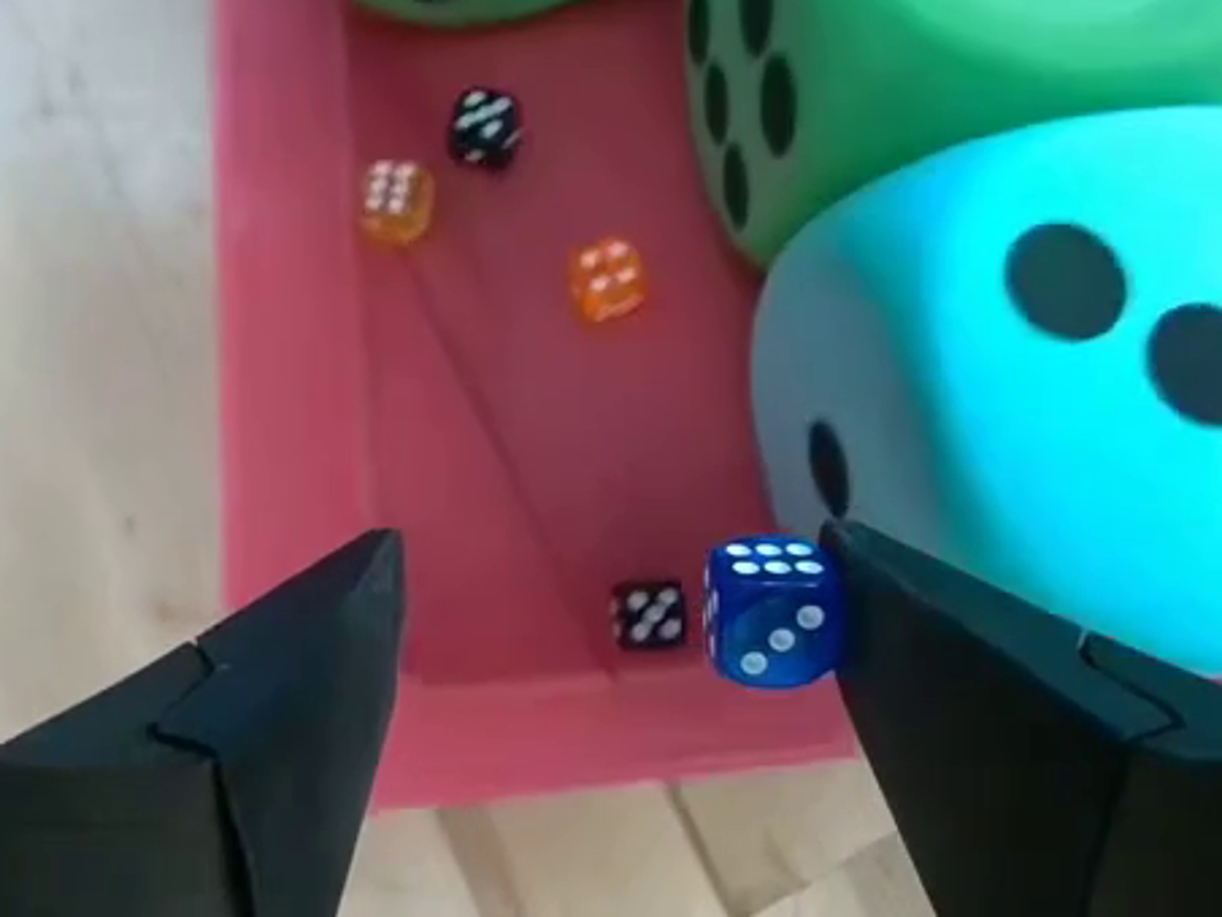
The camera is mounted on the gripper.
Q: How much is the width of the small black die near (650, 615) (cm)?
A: Approximately 1.4cm.
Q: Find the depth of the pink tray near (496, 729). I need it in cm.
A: Approximately 18.1cm.
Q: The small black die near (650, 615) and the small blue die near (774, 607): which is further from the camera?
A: The small black die.
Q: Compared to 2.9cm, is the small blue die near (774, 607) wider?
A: No.
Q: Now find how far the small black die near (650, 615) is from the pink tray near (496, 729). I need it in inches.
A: Approximately 1.5in.
